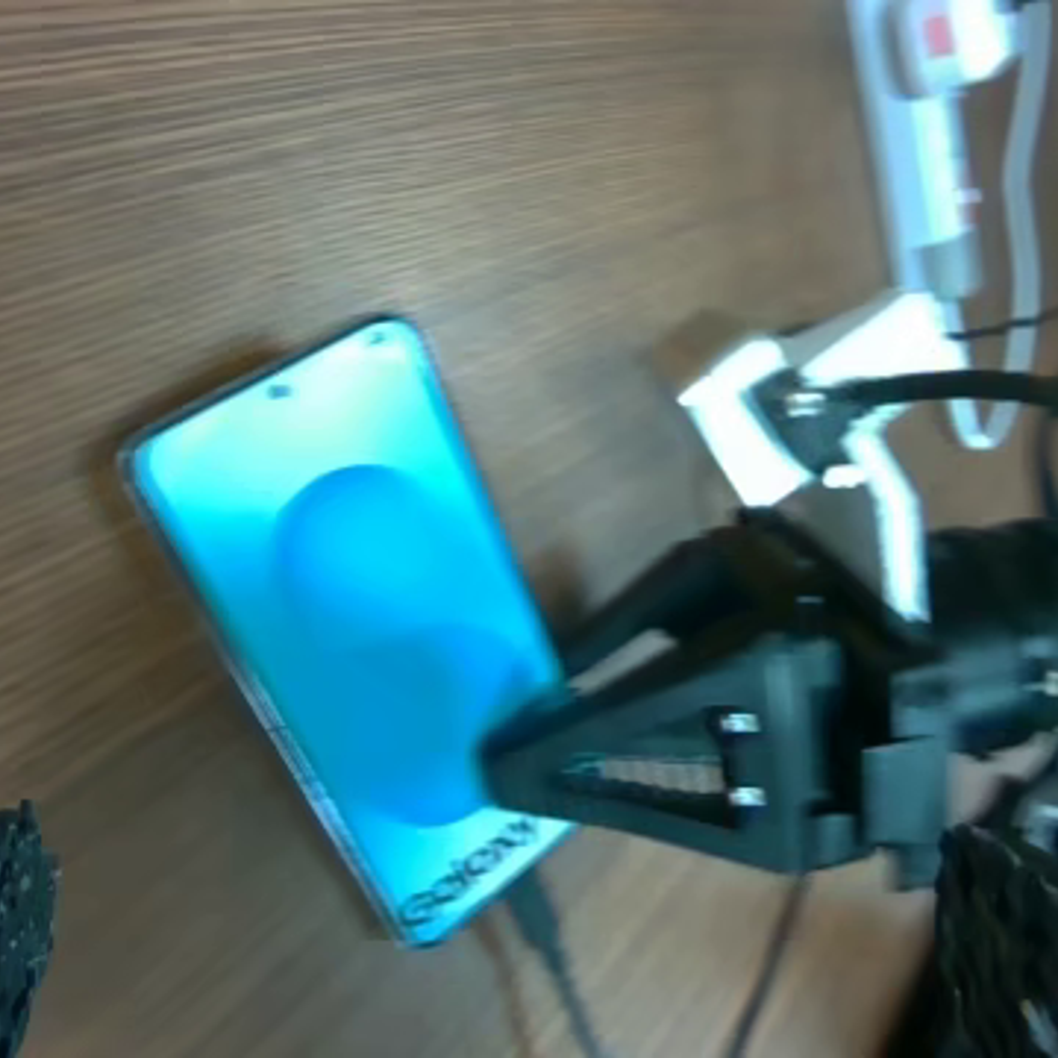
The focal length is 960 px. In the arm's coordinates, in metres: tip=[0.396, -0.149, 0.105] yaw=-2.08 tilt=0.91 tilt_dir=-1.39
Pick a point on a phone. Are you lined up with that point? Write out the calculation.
Phone: pixel (307, 486)
Spot straight below the gripper: (59, 738)
Offset right in the image ~ 0.042 m
Offset up in the image ~ 0.051 m
Image right, in the arm's axes = (cos(yaw), sin(yaw)) = (cos(-2.08), sin(-2.08)) = (-0.487, -0.873)
Image up, in the arm's axes = (-sin(yaw), cos(yaw)) = (0.873, -0.487)
Move = offset right * image right + offset up * image up = 0.042 * (-0.487, -0.873) + 0.051 * (0.873, -0.487) = (0.024, -0.062) m
Target = tip + move = (0.396, -0.149) + (0.024, -0.062) = (0.420, -0.211) m
Distance to move = sqrt(0.024**2 + (-0.062)**2) = 0.066 m
Lined up (within 0.02 m)? 0.066 >= 0.02, so no
